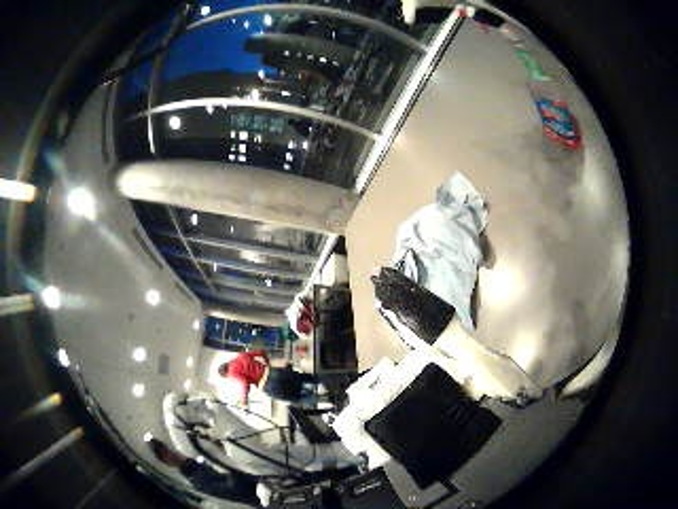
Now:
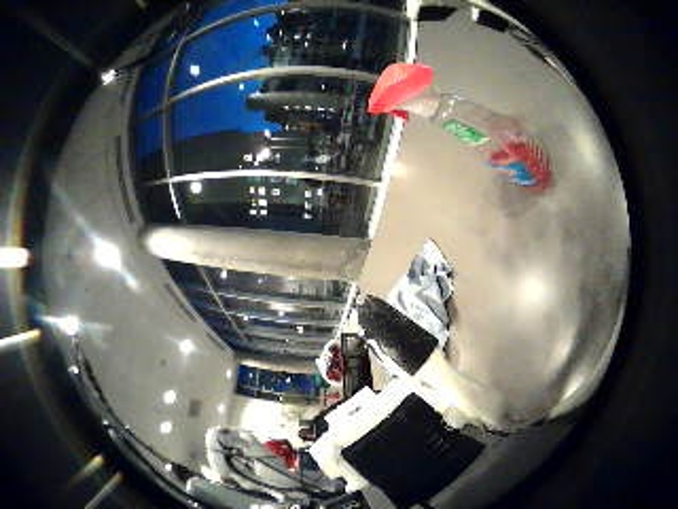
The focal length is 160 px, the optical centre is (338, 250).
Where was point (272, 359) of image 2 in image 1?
[239, 310]
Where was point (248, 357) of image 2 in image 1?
[216, 308]
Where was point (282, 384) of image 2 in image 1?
[249, 336]
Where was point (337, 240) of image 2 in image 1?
[322, 187]
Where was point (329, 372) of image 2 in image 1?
[299, 324]
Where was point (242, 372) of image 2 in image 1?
[209, 323]
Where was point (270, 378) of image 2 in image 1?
[236, 329]
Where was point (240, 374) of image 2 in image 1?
[207, 325]
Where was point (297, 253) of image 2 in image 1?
[278, 196]
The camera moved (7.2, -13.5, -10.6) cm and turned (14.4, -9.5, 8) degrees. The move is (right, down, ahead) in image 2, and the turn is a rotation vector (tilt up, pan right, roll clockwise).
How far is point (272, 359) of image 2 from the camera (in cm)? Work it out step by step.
Match in image 1: (239, 310)
Lens distortion: too large to triangulate
Depth by eye ~ 507.3 cm
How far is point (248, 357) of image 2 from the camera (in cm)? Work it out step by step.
Match in image 1: (216, 308)
Lens distortion: too large to triangulate
Depth by eye ~ 490.6 cm
